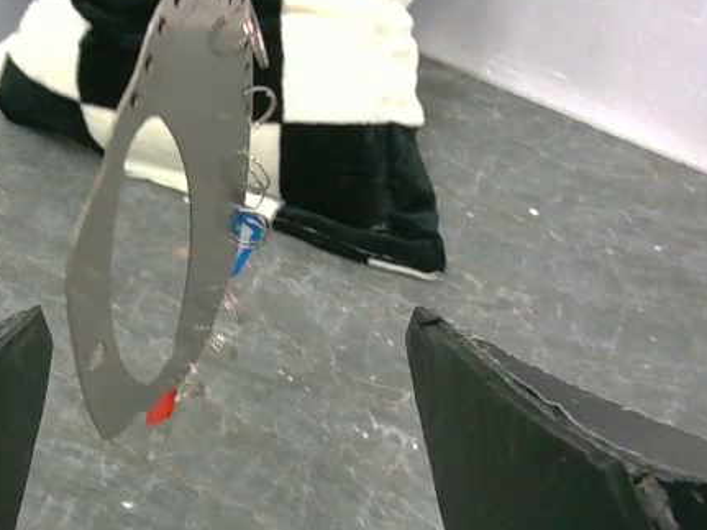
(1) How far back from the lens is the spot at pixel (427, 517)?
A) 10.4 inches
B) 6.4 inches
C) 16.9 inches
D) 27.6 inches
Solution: C
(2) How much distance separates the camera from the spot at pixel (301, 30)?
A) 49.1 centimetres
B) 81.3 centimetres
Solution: A
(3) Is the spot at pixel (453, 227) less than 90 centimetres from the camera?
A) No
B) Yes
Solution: B
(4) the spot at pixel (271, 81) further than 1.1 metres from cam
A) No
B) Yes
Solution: A
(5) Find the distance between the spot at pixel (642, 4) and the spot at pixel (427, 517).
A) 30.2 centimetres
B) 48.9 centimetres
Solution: B
